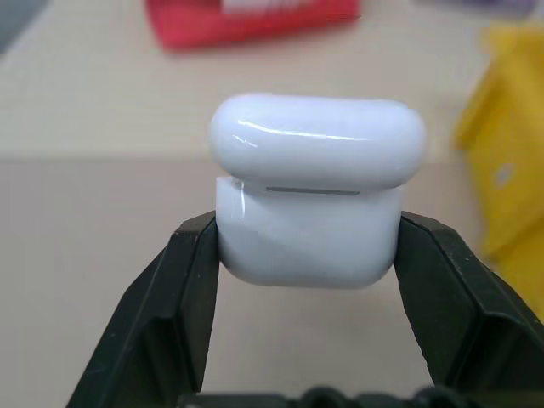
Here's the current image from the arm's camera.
distance camera to the point at (245, 150) (m):
0.07
the point at (202, 350) depth (from camera) (m):
0.07
Euclidean the point at (274, 225)–the point at (202, 350) (m):
0.03
the point at (266, 135) depth (from camera) (m):
0.07
3D distance between the point at (213, 290) and the point at (327, 115) (m):
0.05
measured distance the point at (245, 150) to the point at (342, 258) (m):
0.04
depth of the point at (342, 258) (m):
0.08
